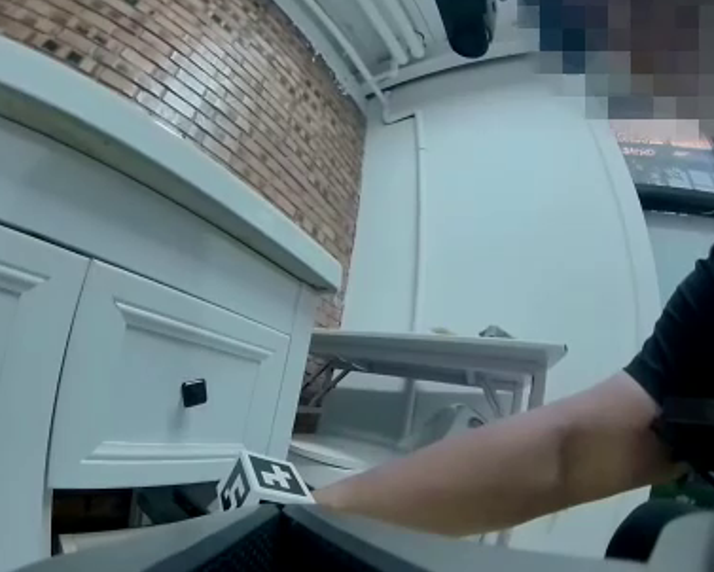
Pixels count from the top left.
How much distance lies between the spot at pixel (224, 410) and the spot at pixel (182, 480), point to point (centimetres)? 10.2 centimetres
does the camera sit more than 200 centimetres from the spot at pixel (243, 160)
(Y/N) N
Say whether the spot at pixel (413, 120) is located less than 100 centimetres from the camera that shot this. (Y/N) N
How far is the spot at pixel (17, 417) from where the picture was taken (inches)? 4.3 inches
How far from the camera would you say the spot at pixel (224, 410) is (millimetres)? 301 millimetres
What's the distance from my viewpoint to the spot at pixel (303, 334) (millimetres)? 445 millimetres
